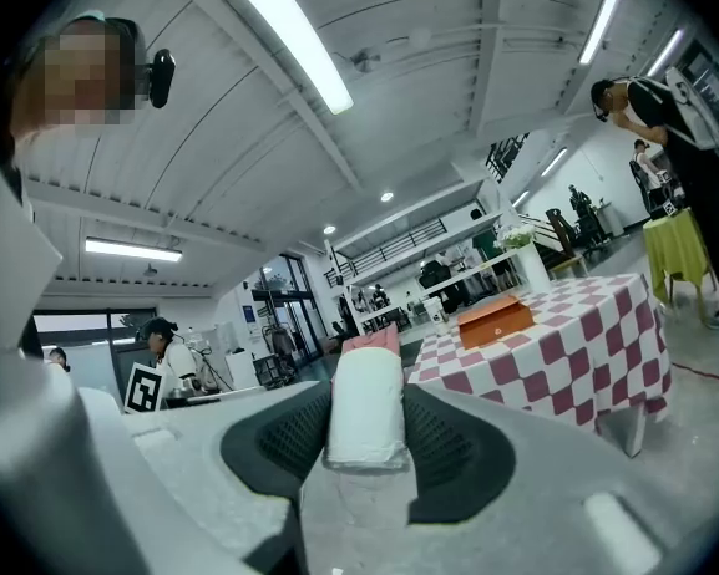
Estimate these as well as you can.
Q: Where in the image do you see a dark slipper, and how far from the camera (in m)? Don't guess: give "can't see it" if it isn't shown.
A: can't see it
Q: Could you estimate how far the surface at (492, 168) is from the camera in m? Reply in plain English.
A: 4.24 metres or so.
Q: I want the one farther from the camera, the surface at (248, 341) or the surface at (239, 357). Reply in plain English.
A: The surface at (248, 341) is the more distant one.
